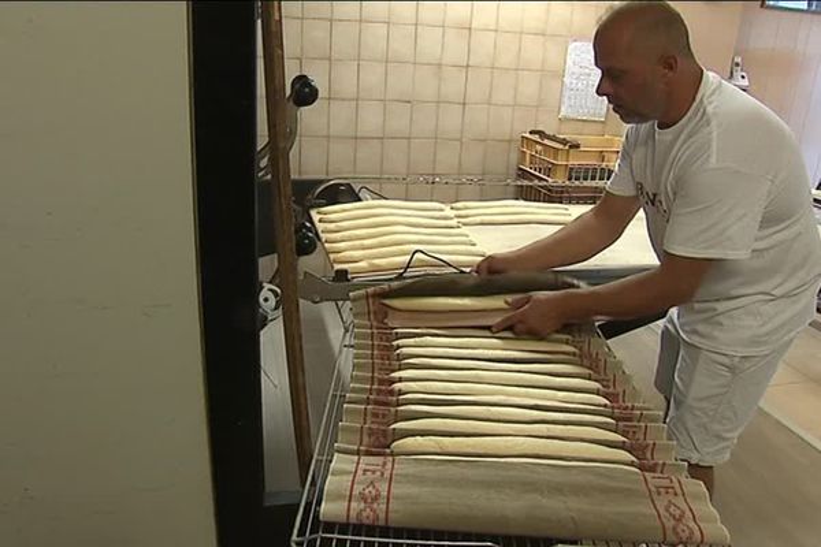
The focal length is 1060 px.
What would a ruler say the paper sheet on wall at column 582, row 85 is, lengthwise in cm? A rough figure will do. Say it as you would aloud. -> Twenty-nine centimetres.
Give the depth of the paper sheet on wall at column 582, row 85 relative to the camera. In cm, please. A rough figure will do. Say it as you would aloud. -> Three hundred eighty-six centimetres.
